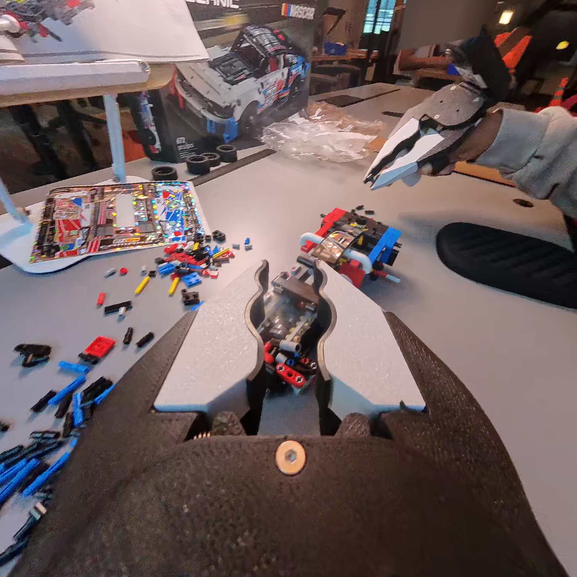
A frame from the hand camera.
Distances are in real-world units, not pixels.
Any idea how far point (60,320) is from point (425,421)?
approx. 12.0 inches
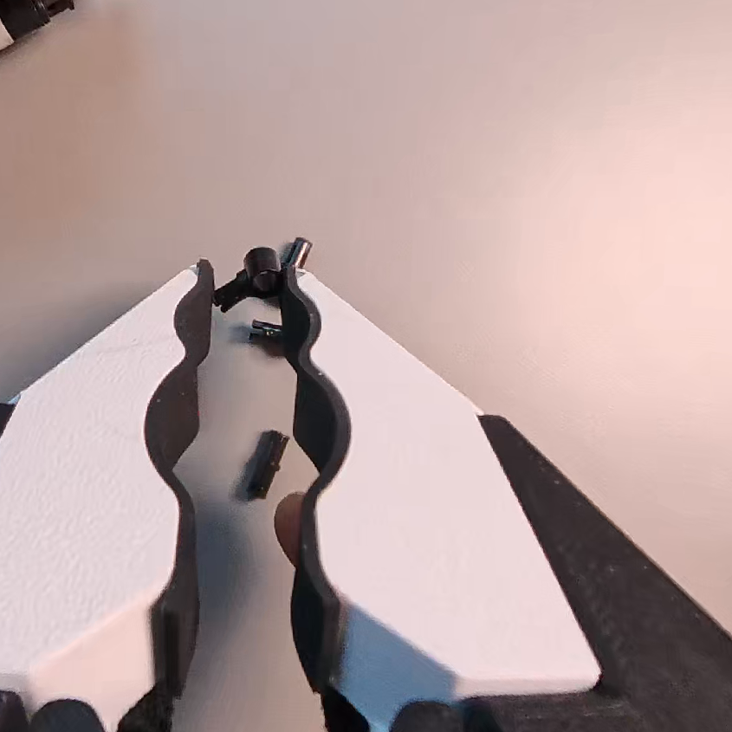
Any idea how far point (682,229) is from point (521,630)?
approx. 5.6 inches
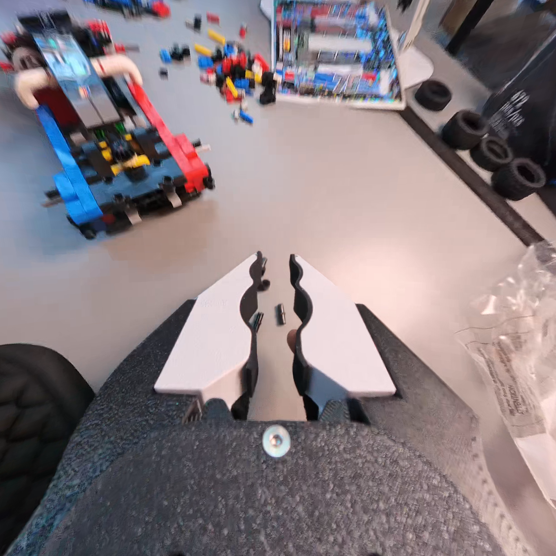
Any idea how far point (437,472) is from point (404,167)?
approx. 11.6 inches
